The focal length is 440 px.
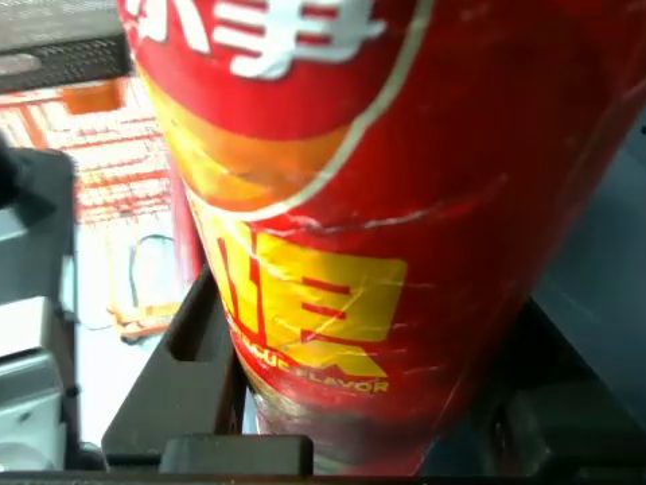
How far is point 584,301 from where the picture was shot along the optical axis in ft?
0.79

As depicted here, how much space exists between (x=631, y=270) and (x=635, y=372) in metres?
0.06

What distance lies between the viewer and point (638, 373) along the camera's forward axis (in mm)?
217

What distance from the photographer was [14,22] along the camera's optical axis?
1.859 feet

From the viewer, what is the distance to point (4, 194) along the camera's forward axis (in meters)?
0.42

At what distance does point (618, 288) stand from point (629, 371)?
47 mm

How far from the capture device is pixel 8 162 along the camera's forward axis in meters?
0.42

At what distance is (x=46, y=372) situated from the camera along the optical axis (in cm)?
33.3

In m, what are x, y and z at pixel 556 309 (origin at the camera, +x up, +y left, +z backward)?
(-0.036, -0.127, -0.240)

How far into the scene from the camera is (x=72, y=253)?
411mm

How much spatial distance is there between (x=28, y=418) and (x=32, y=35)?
0.48 m

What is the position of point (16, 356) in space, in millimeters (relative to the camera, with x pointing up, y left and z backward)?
(-85, 229, -325)

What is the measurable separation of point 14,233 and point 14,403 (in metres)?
0.17

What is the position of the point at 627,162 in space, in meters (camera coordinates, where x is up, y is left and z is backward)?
(0.055, -0.210, -0.301)

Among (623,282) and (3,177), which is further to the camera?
(3,177)

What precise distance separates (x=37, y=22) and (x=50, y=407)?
50.4cm

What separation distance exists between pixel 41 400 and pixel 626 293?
0.40 metres

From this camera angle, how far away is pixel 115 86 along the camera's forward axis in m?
0.61

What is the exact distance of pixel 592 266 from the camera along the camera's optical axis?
254mm
